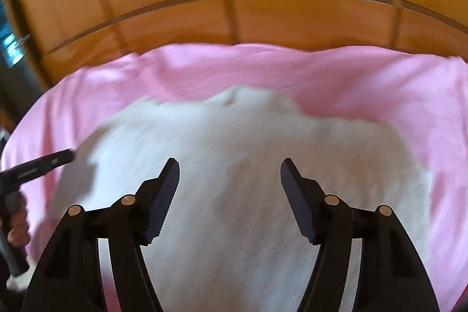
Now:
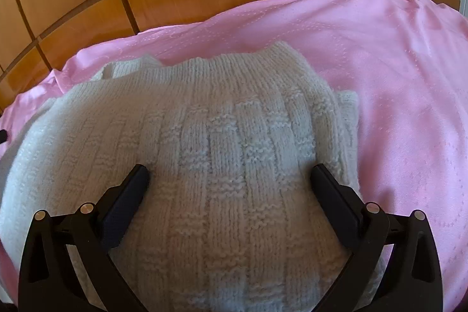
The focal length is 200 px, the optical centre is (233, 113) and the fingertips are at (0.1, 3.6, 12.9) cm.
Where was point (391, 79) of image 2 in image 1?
[448, 159]
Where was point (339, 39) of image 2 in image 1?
[420, 110]
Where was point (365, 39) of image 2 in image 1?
[438, 113]
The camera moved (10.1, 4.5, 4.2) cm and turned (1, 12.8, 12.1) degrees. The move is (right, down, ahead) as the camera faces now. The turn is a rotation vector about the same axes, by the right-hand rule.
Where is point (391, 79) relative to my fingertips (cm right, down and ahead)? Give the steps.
Match in image 1: (448, 159)
Lens distortion: too large to triangulate
Depth by eye: about 17.0 cm
Right of the camera: about 18.0 cm
Down from the camera: about -3.9 cm
Offset = (right, down, depth) - fingertips = (18.0, -3.9, 17.0) - (0.1, 3.6, 12.9) = (17.9, -7.5, 4.1) cm
Is that point where the fingertips would close? no
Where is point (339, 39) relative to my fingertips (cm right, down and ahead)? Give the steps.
Match in image 1: (420, 110)
Lens distortion: noticeable, but triangulation still works here
Without the rotation = (420, 110) rotated by (-1, -12.8, -12.1) degrees = (346, 85)
Shift in y = 85 - 39 = 46 px
Pixels from centre = 85 - 113 = -28 px
Depth = (focal length * move down - pixels from centre * move ahead) / shift = (200 * 4.5 - (-28) * 4.2) / 46 = (900 - (-117.6)) / 46 = 1017.6 / 46 = 22.1 cm
Right of the camera: about 14.0 cm
Down from the camera: about -9.8 cm
Offset = (right, down, depth) - fingertips = (14.0, -9.8, 22.1) - (0.1, 3.6, 12.9) = (13.9, -13.4, 9.2) cm
Is that point where the fingertips would close? no
